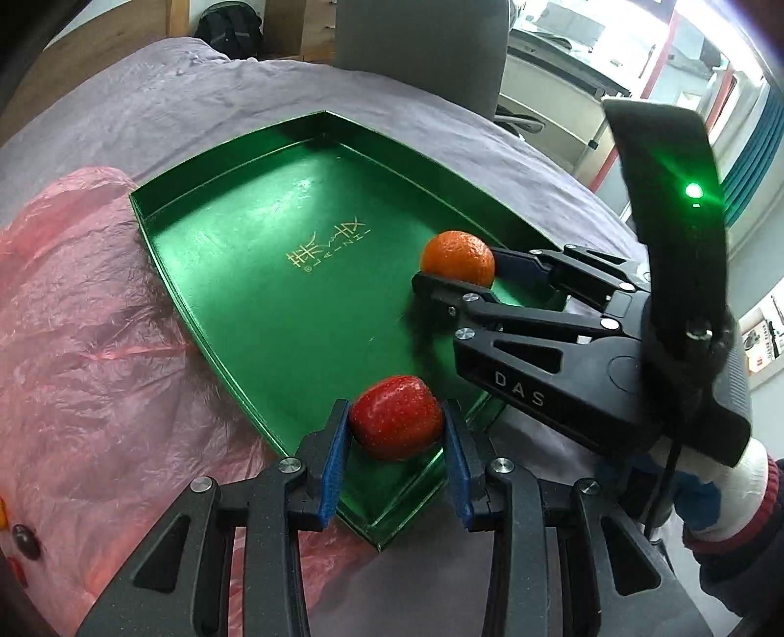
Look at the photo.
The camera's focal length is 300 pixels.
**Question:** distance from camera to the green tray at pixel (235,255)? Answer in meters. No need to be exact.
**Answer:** 0.18 meters

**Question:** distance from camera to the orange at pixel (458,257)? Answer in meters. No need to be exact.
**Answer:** 0.15 meters

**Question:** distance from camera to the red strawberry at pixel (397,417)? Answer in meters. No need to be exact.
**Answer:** 0.10 meters

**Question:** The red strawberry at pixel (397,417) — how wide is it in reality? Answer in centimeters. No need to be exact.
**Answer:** 3 centimeters

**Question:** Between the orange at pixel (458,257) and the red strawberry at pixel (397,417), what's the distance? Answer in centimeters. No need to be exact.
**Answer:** 9 centimeters

